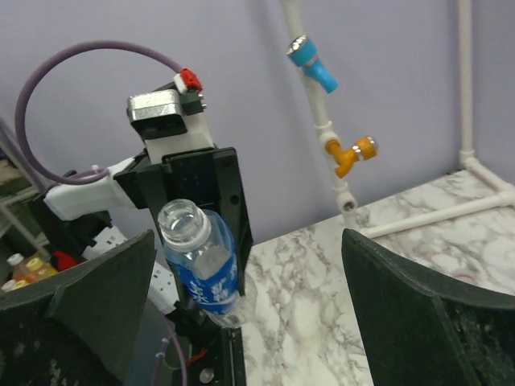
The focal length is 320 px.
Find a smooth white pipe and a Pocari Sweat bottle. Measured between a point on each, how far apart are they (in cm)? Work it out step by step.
Smooth white pipe: pixel (497, 200), depth ≈ 70.5 cm
Pocari Sweat bottle: pixel (199, 241), depth ≈ 20.8 cm
Gap across the image ≈ 57.8 cm
Depth gap = 70.5 - 20.8 = 49.7 cm
Straight-line distance = √(gap across the image² + depth gap²) = √(57.8² + 49.7²) = 76.2 cm
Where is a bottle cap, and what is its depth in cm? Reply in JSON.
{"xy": [17, 257], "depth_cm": 88.6}
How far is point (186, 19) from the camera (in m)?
0.637
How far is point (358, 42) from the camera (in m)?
0.698
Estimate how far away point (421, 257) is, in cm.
68.0
